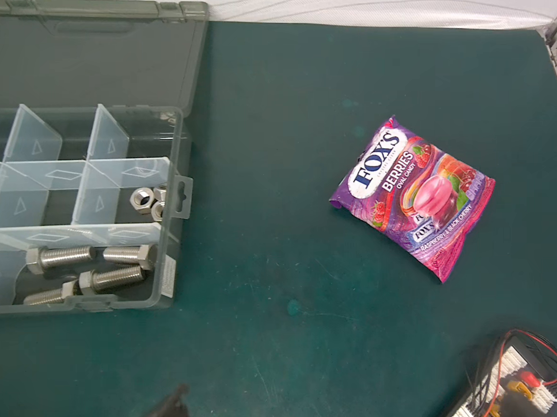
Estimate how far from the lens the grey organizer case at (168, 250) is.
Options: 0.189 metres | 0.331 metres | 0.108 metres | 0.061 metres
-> 0.331 metres
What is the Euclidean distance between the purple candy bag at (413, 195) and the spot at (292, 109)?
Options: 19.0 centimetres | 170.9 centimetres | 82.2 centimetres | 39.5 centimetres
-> 19.0 centimetres
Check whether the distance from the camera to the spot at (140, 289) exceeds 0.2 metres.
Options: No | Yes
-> Yes
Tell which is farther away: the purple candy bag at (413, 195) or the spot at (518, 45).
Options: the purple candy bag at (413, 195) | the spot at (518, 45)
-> the spot at (518, 45)
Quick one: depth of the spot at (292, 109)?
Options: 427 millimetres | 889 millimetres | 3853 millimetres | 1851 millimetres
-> 427 millimetres
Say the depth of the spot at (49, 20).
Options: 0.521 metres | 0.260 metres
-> 0.521 metres
